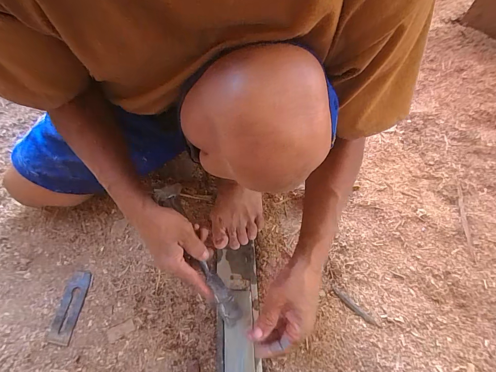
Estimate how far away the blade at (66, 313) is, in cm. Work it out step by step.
Edge pixels: (83, 271), (55, 344)
Actual span ≈ 15.9 cm
Span in pixels = √((83 - 55)² + (344 - 271)²) = 78 px
Focal length ≈ 290 px
Depth = focal length · actual span / span in pixels = 290 · 15.9 / 78 = 59.1 cm
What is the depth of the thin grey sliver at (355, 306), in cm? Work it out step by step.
Edge pixels: (331, 289), (380, 327)
Actual span ≈ 11.8 cm
Span in pixels = √((380 - 331)² + (327 - 289)²) = 62 px
Depth = focal length · actual span / span in pixels = 290 · 11.8 / 62 = 55.2 cm
